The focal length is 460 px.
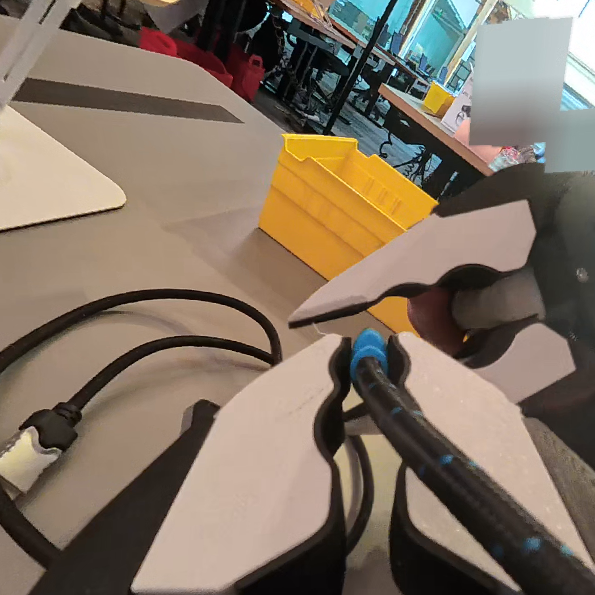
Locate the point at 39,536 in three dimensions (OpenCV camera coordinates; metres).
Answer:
(-0.099, 0.095, 0.183)

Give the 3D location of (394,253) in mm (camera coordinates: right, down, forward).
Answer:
(35, -14, 159)

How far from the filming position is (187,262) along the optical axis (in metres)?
0.431

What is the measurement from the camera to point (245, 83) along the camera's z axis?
3629mm

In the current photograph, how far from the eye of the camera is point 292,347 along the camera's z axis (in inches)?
15.71

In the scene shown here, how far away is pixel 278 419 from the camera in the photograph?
0.302 feet

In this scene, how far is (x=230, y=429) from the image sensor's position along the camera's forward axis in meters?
0.091

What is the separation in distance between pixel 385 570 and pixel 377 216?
326 mm

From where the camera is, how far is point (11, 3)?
9.495 feet

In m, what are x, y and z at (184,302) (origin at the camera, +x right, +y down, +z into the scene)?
(-0.084, 0.009, 0.382)

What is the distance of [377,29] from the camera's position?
380.5cm

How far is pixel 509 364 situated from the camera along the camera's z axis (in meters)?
0.160

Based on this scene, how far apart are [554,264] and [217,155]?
559mm

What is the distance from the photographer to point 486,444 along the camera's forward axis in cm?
7.8
